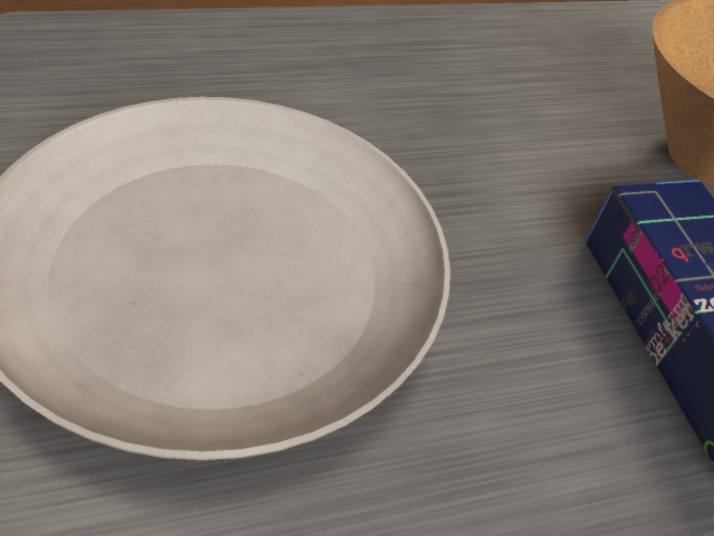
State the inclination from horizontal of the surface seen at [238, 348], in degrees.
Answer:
0 degrees
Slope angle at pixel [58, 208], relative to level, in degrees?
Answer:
24 degrees
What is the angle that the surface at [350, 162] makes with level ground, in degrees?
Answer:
36 degrees
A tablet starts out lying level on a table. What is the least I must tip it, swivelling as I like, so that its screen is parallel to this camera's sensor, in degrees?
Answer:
42 degrees
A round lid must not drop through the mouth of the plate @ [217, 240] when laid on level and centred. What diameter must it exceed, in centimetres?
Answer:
16.6 centimetres
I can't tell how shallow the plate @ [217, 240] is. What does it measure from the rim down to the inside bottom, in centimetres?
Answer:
1.6 centimetres
